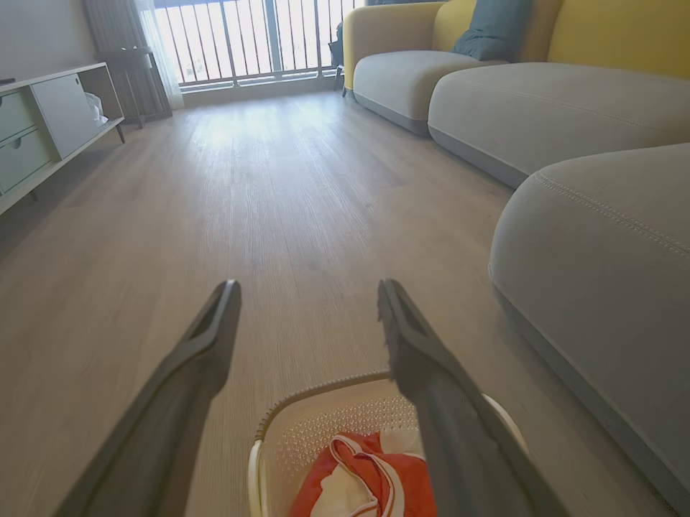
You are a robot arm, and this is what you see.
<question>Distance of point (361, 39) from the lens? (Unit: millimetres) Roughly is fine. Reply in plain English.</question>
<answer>2456 millimeters from the camera.</answer>
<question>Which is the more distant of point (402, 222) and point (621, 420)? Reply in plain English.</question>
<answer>Point (402, 222), I'd say.</answer>
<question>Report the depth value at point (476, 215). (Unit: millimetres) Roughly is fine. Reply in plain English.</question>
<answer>Looks like 1172 millimeters.</answer>
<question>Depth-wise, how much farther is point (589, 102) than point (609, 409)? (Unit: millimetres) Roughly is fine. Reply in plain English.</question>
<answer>Just about 440 millimeters.</answer>
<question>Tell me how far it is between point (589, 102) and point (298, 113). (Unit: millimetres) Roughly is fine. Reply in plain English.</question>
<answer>Just about 1973 millimeters.</answer>
